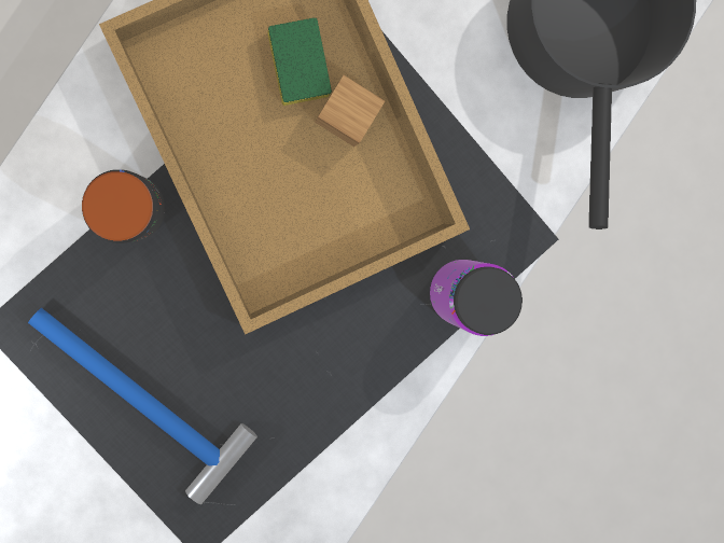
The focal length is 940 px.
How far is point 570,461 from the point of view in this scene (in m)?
2.022

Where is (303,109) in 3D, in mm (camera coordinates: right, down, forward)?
(-74, -205, 1188)

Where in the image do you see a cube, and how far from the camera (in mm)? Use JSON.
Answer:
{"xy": [349, 111], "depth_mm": 1136}

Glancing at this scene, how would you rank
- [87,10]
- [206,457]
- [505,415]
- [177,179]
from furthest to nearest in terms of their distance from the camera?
[505,415] > [87,10] > [206,457] > [177,179]

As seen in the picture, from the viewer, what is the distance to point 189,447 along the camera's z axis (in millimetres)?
1172

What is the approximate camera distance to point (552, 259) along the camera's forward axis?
1.994 metres

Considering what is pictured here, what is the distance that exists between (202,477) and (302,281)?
277 millimetres

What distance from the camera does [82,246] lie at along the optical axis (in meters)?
1.166

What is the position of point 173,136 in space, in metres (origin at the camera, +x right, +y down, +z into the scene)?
(-0.235, -0.169, 1.170)

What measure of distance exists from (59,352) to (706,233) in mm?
1419

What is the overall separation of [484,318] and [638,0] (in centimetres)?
48.2

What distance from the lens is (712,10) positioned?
200.9 centimetres

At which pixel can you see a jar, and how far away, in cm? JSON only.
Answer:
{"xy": [476, 296], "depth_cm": 108.7}

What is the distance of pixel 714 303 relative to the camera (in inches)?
80.44

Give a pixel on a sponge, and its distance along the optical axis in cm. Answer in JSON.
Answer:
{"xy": [300, 61], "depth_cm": 114.9}

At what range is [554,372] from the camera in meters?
2.007

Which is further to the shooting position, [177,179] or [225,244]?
[225,244]

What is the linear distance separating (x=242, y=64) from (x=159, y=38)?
0.350ft

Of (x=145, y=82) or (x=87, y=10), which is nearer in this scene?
(x=145, y=82)

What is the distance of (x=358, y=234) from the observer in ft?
3.954
